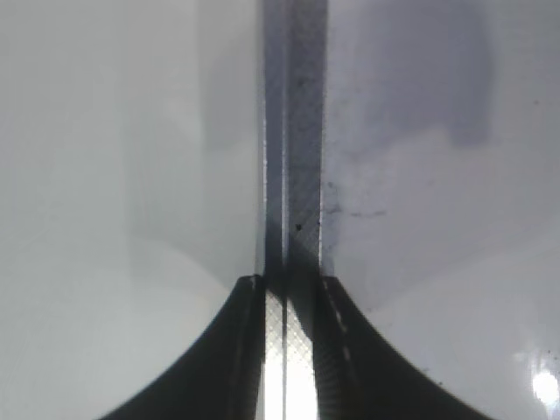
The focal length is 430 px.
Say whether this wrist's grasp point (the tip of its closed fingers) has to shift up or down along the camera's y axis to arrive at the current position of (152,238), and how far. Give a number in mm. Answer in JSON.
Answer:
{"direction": "up", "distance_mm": 20}

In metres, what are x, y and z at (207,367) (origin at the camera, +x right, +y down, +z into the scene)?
(-0.013, 0.030, 0.076)

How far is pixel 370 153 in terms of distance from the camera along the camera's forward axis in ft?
0.383

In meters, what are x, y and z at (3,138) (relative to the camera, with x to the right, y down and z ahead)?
(-0.071, -0.015, 0.112)

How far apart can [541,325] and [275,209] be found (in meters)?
0.089

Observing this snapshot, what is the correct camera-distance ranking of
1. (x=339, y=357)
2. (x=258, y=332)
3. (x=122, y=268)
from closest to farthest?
(x=339, y=357) < (x=258, y=332) < (x=122, y=268)

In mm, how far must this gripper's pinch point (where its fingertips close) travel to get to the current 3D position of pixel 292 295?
5

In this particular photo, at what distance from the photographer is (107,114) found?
0.369 ft

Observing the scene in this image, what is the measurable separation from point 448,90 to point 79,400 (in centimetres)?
13.9

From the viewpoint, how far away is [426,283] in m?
0.126

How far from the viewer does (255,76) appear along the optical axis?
112 millimetres

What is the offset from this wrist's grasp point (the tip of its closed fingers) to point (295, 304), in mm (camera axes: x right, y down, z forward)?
(2, 0, 4)

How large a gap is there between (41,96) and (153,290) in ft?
0.196

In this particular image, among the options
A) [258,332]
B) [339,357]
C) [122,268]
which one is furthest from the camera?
[122,268]

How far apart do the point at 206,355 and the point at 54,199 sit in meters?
0.066

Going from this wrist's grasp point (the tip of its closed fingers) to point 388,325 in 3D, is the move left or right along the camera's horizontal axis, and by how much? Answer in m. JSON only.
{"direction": "right", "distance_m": 0.030}

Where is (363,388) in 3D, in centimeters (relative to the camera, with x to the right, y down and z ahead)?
(1.3, 3.1, 6.9)

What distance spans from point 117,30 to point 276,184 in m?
0.056

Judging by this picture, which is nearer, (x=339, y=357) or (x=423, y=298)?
(x=339, y=357)

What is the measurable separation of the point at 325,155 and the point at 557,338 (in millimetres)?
93

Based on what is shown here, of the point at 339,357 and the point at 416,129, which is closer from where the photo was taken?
the point at 339,357

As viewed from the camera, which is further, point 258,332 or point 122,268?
point 122,268

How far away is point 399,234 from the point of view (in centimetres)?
12.2

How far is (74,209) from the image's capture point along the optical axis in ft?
0.386

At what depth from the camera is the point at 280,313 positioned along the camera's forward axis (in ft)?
0.408

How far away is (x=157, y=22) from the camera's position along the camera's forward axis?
0.355ft

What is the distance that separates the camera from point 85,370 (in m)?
0.129
